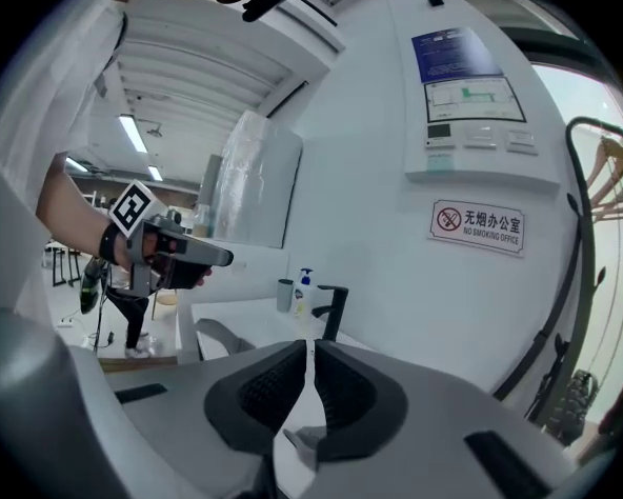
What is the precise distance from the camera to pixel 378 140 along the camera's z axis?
1.750 feet

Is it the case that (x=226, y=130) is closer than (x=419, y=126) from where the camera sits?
No

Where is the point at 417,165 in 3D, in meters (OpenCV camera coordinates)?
(0.306, -0.247, 0.387)

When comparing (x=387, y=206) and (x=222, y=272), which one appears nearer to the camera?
(x=387, y=206)

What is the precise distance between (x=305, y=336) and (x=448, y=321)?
0.423 meters

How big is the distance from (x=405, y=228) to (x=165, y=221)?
56.1cm

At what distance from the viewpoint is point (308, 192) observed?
79.8 cm

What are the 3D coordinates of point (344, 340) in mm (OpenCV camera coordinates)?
(110, 299, 470)

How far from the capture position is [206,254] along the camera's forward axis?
0.656ft

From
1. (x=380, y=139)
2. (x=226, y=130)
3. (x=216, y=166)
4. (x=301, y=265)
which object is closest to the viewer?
(x=380, y=139)

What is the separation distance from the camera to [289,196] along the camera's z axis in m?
0.882

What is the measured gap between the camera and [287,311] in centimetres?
61.0

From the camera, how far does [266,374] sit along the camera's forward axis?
0.062 m

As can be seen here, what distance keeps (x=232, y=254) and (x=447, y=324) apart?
51.7cm

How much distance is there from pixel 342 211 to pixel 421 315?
46.0cm

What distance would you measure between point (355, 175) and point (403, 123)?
274mm

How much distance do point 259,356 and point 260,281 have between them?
70.0 centimetres

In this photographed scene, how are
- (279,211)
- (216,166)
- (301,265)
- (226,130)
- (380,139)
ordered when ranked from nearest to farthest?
(380,139) → (301,265) → (279,211) → (216,166) → (226,130)

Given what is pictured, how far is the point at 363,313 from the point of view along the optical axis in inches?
19.53

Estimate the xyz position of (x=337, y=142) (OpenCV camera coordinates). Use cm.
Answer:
(12.5, -52.1, 69.4)

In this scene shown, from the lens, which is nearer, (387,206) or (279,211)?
(387,206)

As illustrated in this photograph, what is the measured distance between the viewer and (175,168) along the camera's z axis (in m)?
3.386

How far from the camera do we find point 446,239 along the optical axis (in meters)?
0.352
